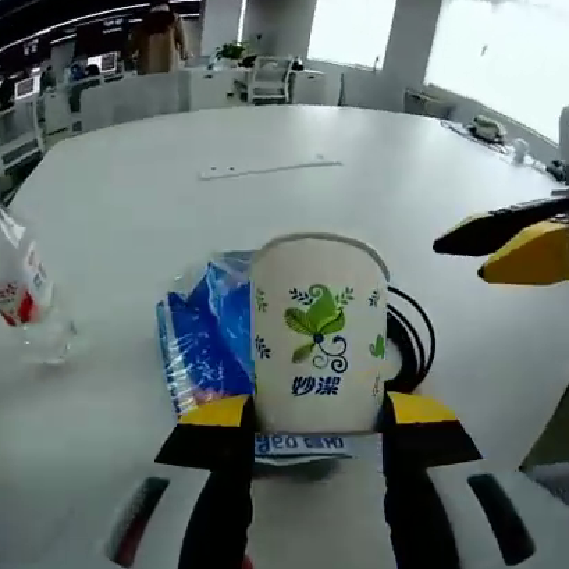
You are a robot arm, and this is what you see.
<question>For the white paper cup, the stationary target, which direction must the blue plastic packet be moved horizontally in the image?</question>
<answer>right</answer>
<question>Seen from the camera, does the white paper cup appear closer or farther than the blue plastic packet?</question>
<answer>closer</answer>
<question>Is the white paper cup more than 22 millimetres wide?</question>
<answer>yes</answer>
